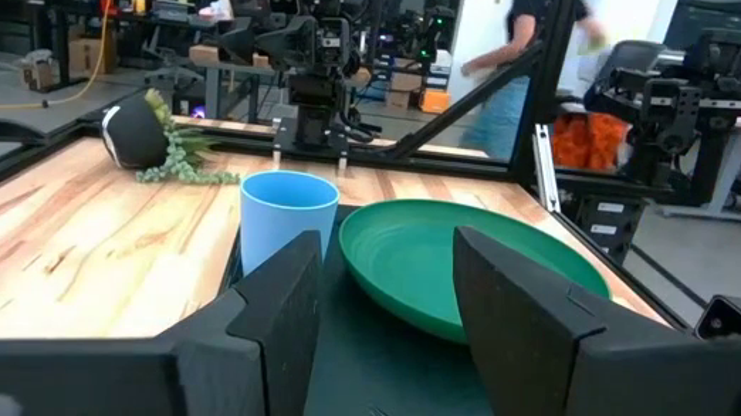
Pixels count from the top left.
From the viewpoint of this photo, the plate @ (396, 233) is 52.4 centimetres away.
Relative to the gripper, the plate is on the right.
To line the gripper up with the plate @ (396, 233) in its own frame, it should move 5.1 centimetres to the right and 19.3 centimetres down.
